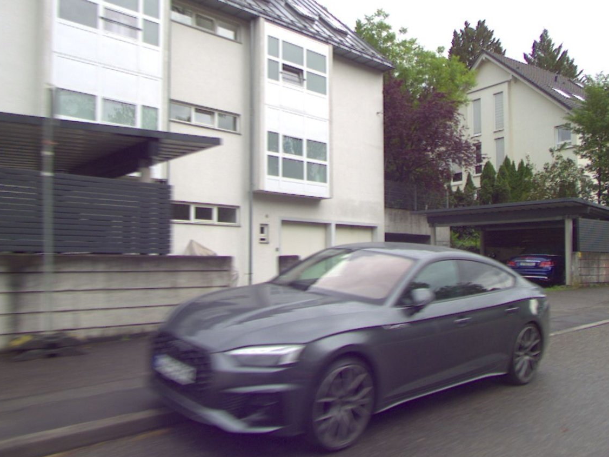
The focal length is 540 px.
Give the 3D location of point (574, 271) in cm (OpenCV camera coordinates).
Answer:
(890, 129, 1702)

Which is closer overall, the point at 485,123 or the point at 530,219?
the point at 530,219

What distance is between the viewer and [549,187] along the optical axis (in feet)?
85.1

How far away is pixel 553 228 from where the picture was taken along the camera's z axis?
2205 cm

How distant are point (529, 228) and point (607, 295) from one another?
9.36 metres

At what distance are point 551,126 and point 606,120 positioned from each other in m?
8.40

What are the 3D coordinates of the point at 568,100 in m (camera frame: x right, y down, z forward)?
(15.19, -6.74, 29.72)

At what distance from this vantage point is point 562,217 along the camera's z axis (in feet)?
57.3

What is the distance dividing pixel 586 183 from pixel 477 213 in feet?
27.1

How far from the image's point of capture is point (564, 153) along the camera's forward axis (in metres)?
25.8

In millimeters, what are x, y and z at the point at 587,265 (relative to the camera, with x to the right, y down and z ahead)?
(8814, 1067, 16127)

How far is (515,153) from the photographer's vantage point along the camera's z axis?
32910 mm

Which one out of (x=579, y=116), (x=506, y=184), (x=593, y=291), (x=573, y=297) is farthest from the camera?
(x=506, y=184)

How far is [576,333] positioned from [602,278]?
9.54m

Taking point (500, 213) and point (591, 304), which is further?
point (500, 213)

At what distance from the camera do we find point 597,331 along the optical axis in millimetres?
8884

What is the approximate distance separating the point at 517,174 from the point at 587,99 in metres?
6.72

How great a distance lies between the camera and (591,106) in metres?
24.1

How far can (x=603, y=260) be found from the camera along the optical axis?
1671 cm

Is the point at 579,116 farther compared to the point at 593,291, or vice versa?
the point at 579,116

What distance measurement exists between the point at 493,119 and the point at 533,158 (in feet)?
28.1

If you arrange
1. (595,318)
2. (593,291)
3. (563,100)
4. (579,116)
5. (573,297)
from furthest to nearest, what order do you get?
1. (563,100)
2. (579,116)
3. (593,291)
4. (573,297)
5. (595,318)

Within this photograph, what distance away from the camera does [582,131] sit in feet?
81.1
